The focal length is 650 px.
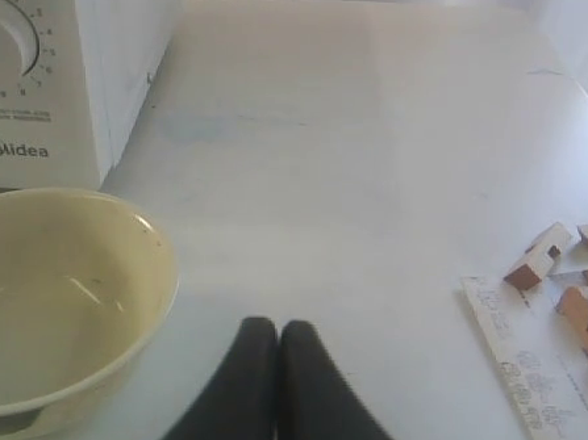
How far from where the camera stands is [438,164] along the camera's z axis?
480 millimetres

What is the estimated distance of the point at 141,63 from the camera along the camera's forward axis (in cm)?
46.9

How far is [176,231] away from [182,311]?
6.8 cm

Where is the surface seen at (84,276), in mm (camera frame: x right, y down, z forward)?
(-110, 30, 339)

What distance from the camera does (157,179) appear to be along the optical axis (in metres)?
0.445

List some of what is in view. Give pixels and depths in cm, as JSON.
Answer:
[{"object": "patterned white card", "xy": [529, 382], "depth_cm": 32.8}]

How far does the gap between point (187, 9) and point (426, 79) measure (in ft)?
0.907

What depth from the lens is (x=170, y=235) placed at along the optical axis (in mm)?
399

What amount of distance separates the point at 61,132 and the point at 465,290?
24.6cm

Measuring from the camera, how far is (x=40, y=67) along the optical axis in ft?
1.092

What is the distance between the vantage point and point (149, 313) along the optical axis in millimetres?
300

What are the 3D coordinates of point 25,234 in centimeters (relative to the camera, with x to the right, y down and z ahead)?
(-13.5, 0.7, 32.5)

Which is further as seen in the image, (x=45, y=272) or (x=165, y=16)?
(x=165, y=16)

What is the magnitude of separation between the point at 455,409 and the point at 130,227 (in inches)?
7.05

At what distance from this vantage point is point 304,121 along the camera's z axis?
519mm

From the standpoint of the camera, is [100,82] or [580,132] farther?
[580,132]

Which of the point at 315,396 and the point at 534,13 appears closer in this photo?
the point at 315,396

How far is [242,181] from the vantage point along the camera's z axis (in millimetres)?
448
